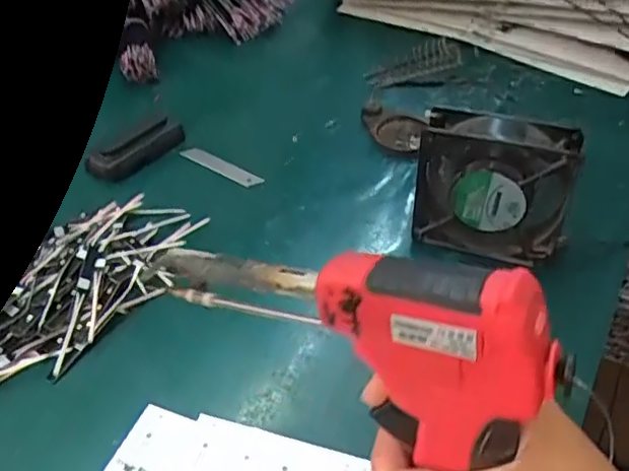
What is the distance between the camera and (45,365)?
46.4 centimetres

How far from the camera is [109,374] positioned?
0.458m

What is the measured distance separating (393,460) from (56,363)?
0.305 meters

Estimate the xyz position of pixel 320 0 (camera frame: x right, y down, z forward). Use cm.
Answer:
(0.8, -33.3, 88.3)

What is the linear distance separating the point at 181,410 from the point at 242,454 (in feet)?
0.193

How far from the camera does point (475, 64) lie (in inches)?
31.06

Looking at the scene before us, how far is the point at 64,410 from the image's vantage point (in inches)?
17.40

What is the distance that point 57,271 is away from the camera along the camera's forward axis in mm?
502

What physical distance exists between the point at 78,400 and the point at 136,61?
1.459ft

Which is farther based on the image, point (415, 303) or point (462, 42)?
point (462, 42)

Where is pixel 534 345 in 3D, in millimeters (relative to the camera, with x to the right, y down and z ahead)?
(75, 38, 213)

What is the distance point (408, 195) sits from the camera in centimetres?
59.7

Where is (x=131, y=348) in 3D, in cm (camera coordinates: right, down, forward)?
(-13.8, 8.5, 46.9)

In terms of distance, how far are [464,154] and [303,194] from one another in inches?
6.77

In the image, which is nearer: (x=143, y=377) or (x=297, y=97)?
(x=143, y=377)

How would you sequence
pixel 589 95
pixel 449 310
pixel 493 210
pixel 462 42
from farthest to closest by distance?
pixel 462 42 > pixel 589 95 > pixel 493 210 > pixel 449 310

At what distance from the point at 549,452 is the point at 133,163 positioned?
1.617 ft

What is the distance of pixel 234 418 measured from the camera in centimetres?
43.6

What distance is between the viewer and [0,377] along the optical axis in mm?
457

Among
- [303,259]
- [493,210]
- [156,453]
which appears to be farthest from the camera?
[303,259]

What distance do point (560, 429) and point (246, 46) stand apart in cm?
69.2

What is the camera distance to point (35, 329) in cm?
47.2

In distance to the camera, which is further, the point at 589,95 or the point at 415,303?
the point at 589,95
